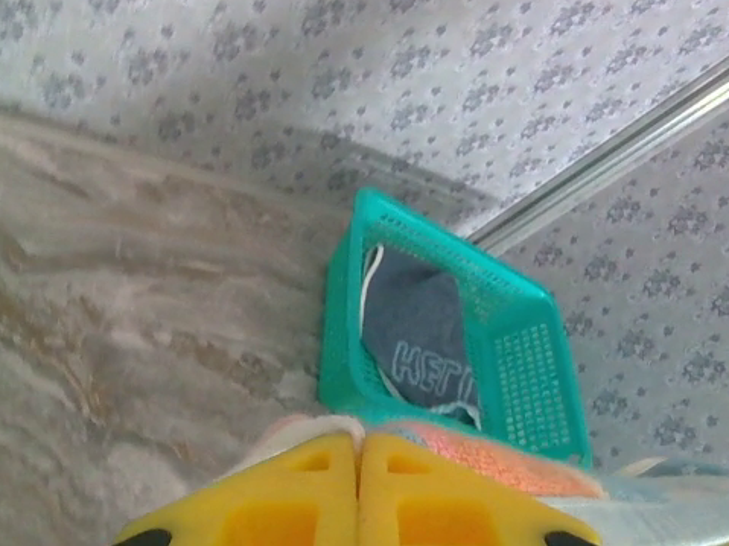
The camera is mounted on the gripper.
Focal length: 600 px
Between pixel (x=627, y=130) and pixel (x=133, y=114), the one that comes first in depth is pixel (x=133, y=114).
Pixel (x=551, y=517) sits 3 inches from the camera.
The z-distance from the camera to pixel (x=163, y=266) is 23 inches.
A straight line from pixel (x=163, y=266) to pixel (x=627, y=130) would be 25 inches long.
The range from the camera to pixel (x=306, y=190) is 31 inches.
The camera sees pixel (x=507, y=53) at a depth of 25 inches.
The distance from the camera to pixel (x=232, y=250) is 25 inches.
Taking depth into account, pixel (x=232, y=250) and pixel (x=551, y=517) are 24 inches apart.
